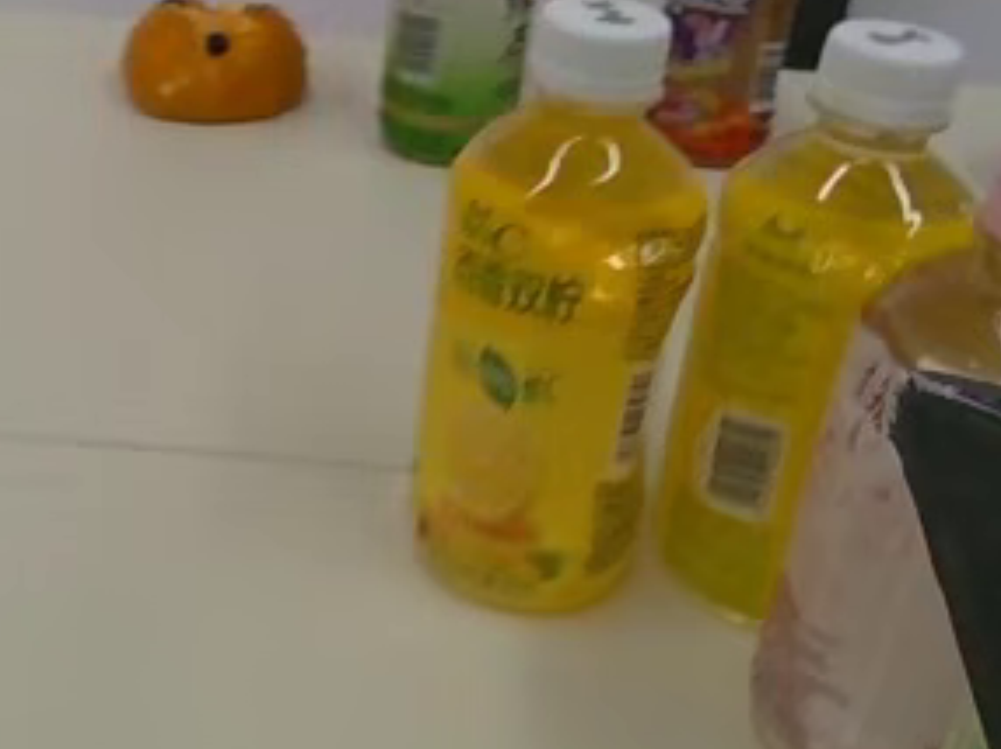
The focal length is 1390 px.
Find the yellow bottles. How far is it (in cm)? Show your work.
Pixel: (561, 320)
Edge pixels: (434, 286), (673, 319)
Span in pixels = sqrt((673 - 434)^2 + (319 - 286)^2) = 241 px
Physical span ≈ 5.6 cm
Distance from the camera = focal length * physical span / span in pixels = 1390 * 5.6 / 241 = 32.3 cm
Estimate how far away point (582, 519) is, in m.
0.34
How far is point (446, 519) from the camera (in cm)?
35.6
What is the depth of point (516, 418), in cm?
32.9
